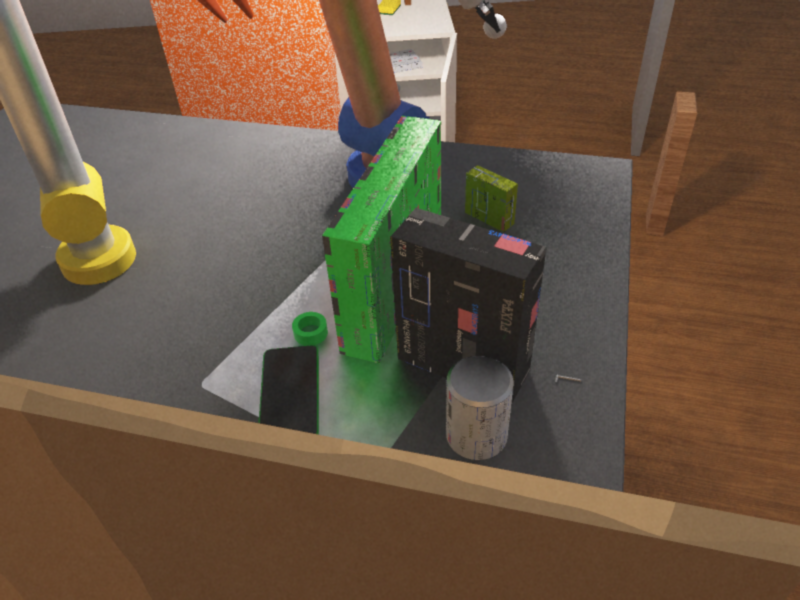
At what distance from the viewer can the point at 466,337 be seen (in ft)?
2.81

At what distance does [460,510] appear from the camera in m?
0.34

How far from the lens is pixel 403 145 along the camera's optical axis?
95.7 centimetres

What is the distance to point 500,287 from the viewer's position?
0.77 metres

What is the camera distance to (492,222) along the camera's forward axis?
1.15 metres

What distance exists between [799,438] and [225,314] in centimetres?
165.9

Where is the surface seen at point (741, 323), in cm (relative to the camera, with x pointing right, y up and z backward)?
(108.4, -7.5, -225.1)

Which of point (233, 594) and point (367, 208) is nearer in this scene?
point (233, 594)

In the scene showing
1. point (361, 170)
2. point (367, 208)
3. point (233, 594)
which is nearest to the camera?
point (233, 594)

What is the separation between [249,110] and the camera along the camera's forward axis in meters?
2.22

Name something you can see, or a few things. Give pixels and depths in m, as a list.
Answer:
- can [478, 407]: 0.765 m

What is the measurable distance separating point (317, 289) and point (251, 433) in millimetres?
708

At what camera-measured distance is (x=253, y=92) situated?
2174 mm

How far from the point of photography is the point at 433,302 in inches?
33.32

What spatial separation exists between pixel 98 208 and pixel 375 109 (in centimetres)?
44.1

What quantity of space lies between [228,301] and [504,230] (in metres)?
0.45

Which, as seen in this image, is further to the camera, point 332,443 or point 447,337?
point 447,337

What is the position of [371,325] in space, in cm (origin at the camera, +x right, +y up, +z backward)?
(-3.6, -3.3, -90.5)
